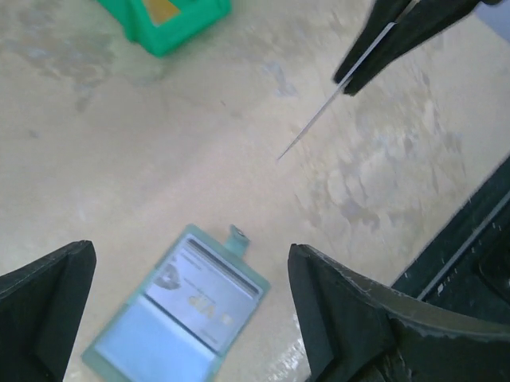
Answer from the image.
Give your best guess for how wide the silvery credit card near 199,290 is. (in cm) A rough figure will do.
9 centimeters.
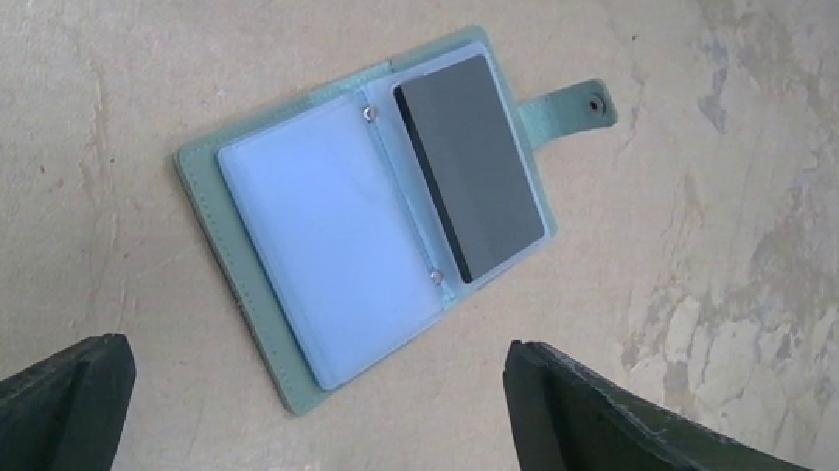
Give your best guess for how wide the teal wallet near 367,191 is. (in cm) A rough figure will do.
10 centimeters.
